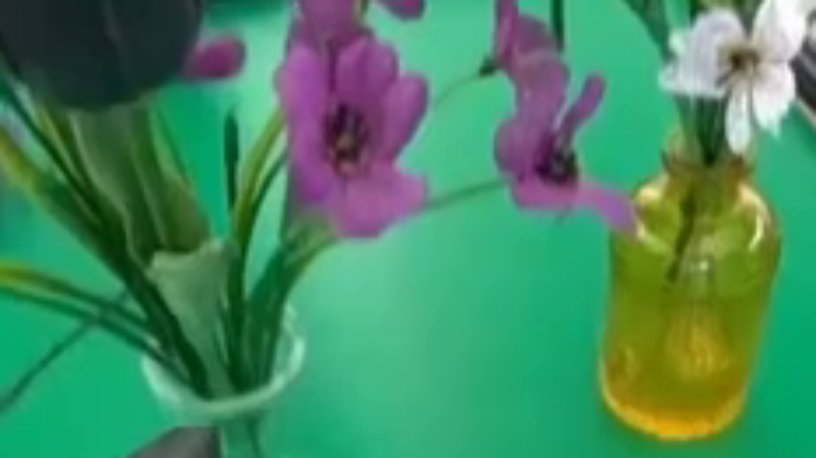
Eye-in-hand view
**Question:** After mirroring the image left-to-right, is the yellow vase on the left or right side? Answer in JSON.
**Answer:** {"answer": "left"}

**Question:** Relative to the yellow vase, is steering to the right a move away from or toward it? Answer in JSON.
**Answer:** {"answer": "toward"}

